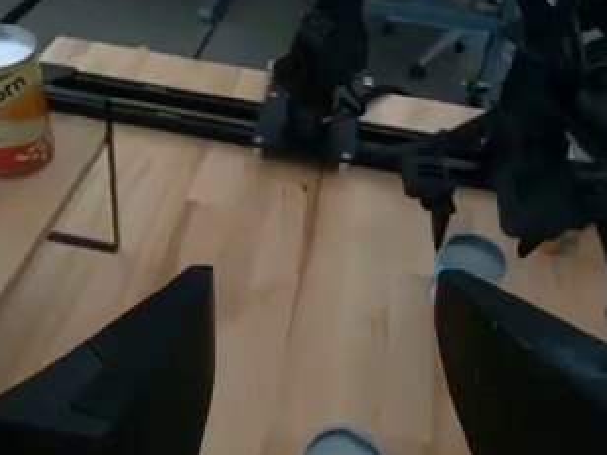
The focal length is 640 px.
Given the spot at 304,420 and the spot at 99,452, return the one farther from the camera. the spot at 304,420
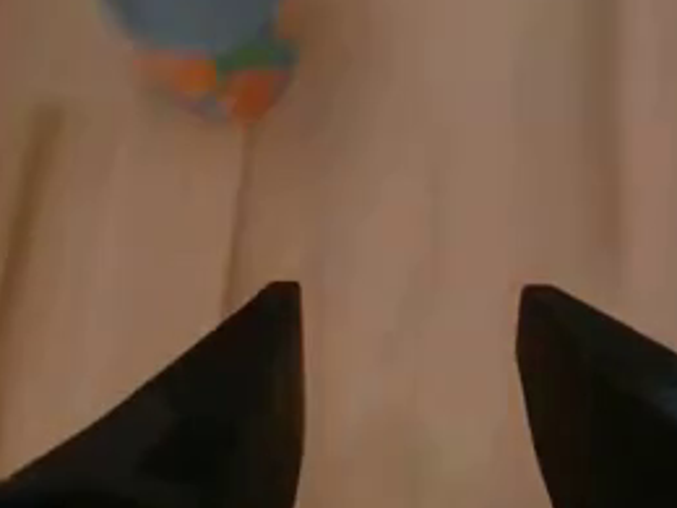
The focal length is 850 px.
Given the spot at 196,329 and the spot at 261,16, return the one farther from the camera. the spot at 196,329
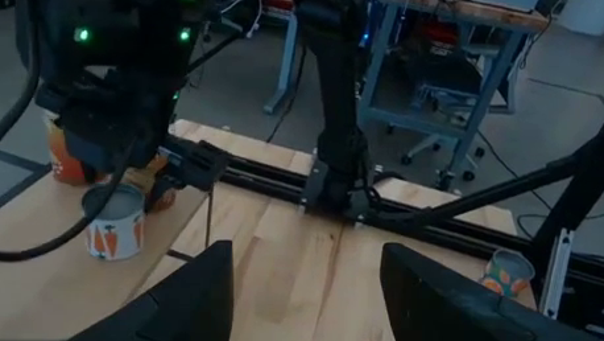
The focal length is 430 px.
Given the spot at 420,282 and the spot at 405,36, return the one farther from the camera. the spot at 405,36
